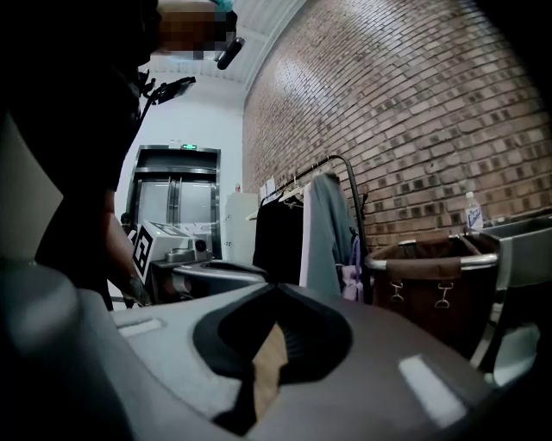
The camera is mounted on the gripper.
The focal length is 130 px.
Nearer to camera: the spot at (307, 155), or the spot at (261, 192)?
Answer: the spot at (307, 155)
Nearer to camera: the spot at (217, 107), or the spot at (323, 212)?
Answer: the spot at (323, 212)
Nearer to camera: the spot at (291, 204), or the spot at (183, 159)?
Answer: the spot at (291, 204)
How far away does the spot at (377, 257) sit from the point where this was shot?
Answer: about 34.7 cm
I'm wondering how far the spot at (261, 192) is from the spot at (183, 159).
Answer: about 228.2 cm
